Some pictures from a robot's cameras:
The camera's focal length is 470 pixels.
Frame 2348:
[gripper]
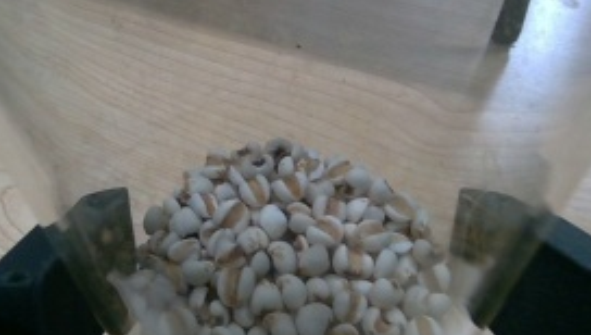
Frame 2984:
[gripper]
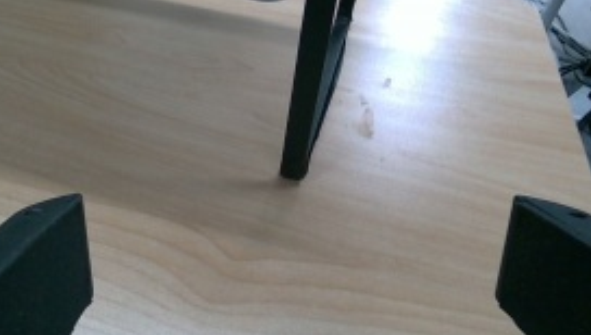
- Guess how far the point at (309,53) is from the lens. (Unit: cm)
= 21.2
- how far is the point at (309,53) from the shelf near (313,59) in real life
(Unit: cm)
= 0.4
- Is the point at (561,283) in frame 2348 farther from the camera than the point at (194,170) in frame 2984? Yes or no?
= No.
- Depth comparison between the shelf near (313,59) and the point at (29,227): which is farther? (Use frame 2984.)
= shelf near (313,59)
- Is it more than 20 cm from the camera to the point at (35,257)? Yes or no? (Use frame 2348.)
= No.
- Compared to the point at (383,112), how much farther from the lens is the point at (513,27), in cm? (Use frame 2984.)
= 11.5
